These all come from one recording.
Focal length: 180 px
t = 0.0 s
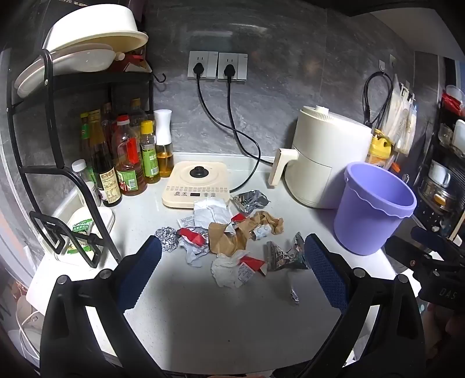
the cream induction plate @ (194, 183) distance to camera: 18.8 inches
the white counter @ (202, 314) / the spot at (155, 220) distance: 9.5 inches
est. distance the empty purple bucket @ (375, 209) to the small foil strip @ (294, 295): 8.3 inches
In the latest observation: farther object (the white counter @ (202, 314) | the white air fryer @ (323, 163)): The white air fryer
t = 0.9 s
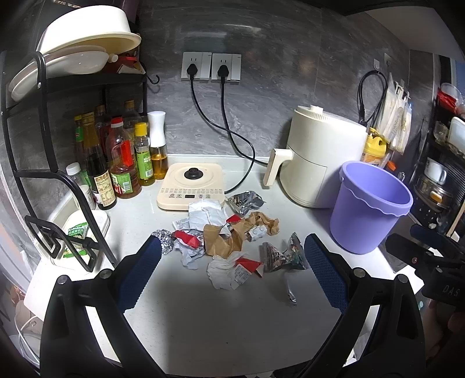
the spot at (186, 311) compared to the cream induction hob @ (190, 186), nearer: The spot at (186, 311)
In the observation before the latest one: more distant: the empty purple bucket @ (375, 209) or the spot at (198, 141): The spot at (198, 141)
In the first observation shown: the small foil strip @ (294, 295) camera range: 9.7 inches
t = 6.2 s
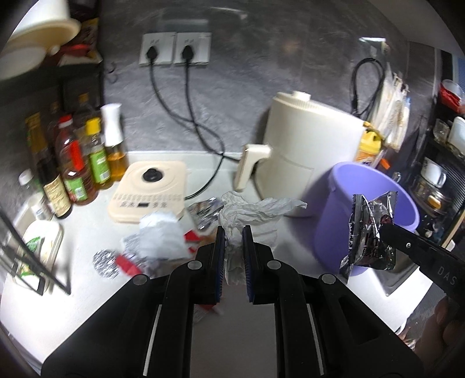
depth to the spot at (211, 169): 20.9 inches
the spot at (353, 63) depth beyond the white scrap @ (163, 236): 4.7 inches
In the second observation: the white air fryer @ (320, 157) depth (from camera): 15.3 inches
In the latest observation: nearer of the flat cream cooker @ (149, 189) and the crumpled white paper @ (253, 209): The crumpled white paper
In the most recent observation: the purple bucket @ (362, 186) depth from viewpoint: 12.4 inches
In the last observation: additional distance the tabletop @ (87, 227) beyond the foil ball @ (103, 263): 3.1 inches
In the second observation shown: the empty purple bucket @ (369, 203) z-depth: 9.8 inches
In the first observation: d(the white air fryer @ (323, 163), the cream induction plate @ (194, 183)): 13.3 inches
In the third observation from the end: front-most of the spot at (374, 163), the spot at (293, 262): The spot at (293, 262)
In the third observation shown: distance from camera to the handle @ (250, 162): 15.4 inches
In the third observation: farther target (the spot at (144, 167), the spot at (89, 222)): The spot at (144, 167)
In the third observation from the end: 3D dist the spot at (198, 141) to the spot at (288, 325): 21.8 inches
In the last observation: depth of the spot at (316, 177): 12.8 inches
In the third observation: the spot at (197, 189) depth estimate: 17.5 inches
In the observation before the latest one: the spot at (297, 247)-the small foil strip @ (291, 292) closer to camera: The small foil strip @ (291, 292)
